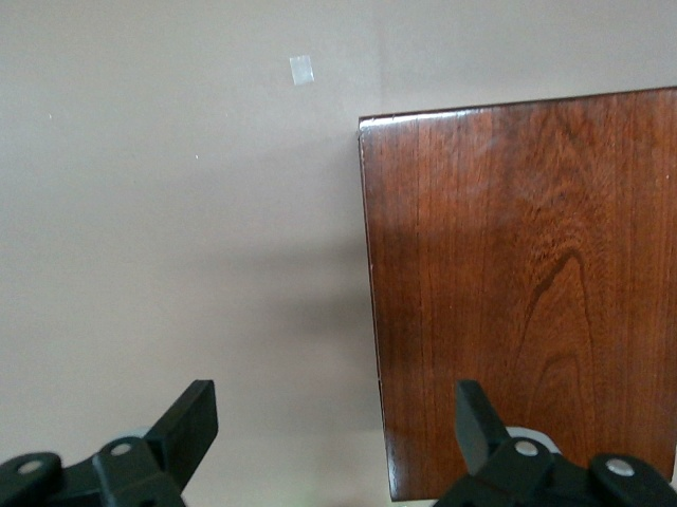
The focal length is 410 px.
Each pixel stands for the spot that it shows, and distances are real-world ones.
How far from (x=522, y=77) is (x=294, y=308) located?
1.327ft

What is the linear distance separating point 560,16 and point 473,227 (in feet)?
1.087

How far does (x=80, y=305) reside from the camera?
56.8cm

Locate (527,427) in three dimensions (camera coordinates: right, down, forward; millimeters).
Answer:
(162, 148, 355)

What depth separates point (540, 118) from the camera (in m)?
0.294

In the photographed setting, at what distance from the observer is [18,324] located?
57.7cm

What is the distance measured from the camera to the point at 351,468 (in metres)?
0.621

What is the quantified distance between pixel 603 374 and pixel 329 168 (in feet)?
1.179

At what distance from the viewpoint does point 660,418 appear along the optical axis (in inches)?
13.85

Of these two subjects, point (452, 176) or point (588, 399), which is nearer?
point (452, 176)

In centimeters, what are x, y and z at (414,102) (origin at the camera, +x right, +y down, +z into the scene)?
(8.7, -18.7, 49.2)

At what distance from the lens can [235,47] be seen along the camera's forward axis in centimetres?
48.1

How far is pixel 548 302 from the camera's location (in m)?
0.327

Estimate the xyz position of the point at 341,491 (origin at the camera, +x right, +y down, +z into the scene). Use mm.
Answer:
(-1, 364, 634)

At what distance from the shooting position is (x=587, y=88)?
1.585 ft

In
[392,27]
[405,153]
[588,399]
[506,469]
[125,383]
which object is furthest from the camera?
[125,383]

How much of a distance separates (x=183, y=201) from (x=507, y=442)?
0.501m

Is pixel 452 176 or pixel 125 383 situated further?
pixel 125 383

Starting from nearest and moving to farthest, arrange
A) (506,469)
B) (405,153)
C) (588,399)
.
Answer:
1. (506,469)
2. (405,153)
3. (588,399)

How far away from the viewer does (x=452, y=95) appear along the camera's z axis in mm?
488

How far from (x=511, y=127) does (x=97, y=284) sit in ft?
1.787

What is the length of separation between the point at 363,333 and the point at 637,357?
1.033 ft

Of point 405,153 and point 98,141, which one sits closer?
point 405,153
